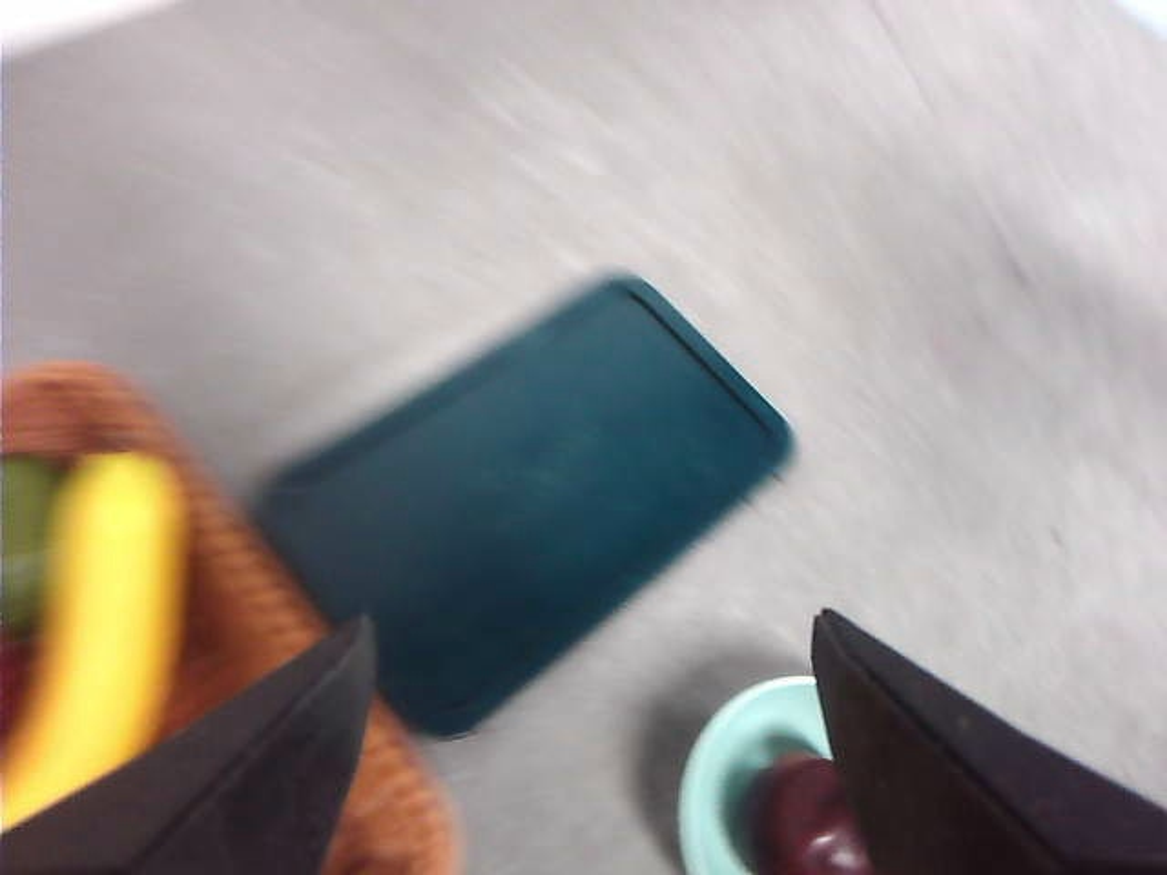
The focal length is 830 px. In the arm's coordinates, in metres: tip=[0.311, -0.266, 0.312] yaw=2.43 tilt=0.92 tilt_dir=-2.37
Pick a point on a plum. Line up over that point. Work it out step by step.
Plum: pixel (815, 830)
Going straight down, the gripper lands at: (529, 851)
Offset right in the image ≈ 0.114 m
Offset up in the image ≈ 0.004 m
Image right, in the arm's axes = (cos(yaw), sin(yaw)) = (cos(2.43), sin(2.43)) = (-0.757, 0.653)
Image up, in the arm's axes = (-sin(yaw), cos(yaw)) = (-0.653, -0.757)
Move = offset right × image right + offset up × image up = 0.114 × (-0.757, 0.653) + 0.004 × (-0.653, -0.757) = (-0.089, 0.071) m
Goal = tip + move = (0.311, -0.266) + (-0.089, 0.071) = (0.222, -0.195) m
Length of the move = √((-0.089)² + 0.071²) = 0.114 m
Already lined up (within 0.02 m)? 0.114 ≥ 0.02, so no
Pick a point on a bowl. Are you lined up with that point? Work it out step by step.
Bowl: pixel (730, 766)
Going straight down, the gripper lands at: (529, 851)
Offset right in the image ≈ 0.094 m
Offset up in the image ≈ 0.036 m
Image right, in the arm's axes = (cos(yaw), sin(yaw)) = (cos(2.43), sin(2.43)) = (-0.757, 0.653)
Image up, in the arm's axes = (-sin(yaw), cos(yaw)) = (-0.653, -0.757)
Move = offset right × image right + offset up × image up = 0.094 × (-0.757, 0.653) + 0.036 × (-0.653, -0.757) = (-0.095, 0.034) m
Goal = tip + move = (0.311, -0.266) + (-0.095, 0.034) = (0.216, -0.232) m
Length of the move = √((-0.095)² + 0.034²) = 0.101 m
Lined up (within 0.02 m)? 0.101 ≥ 0.02, so no
